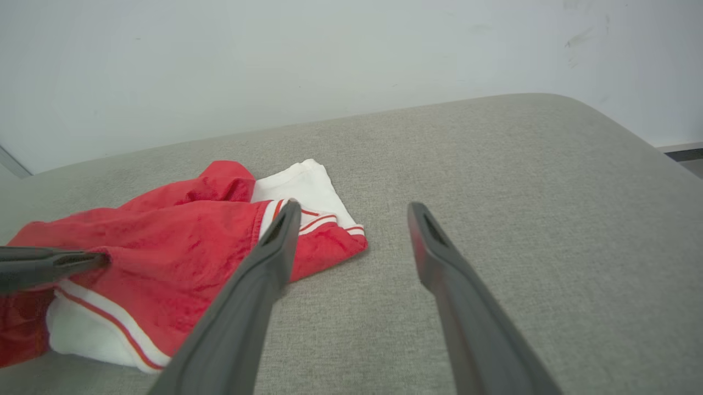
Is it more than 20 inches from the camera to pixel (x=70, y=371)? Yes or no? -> No.
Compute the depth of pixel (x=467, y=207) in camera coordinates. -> It's roughly 9.5 inches from the lens.
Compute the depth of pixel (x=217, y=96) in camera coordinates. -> I'd estimate 22.5 inches.
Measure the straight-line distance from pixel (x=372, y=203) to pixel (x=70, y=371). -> Somewhere around 10.8 inches.
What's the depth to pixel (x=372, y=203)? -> The depth is 10.2 inches.
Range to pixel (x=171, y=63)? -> 20.9 inches.
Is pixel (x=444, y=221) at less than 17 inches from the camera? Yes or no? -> Yes.
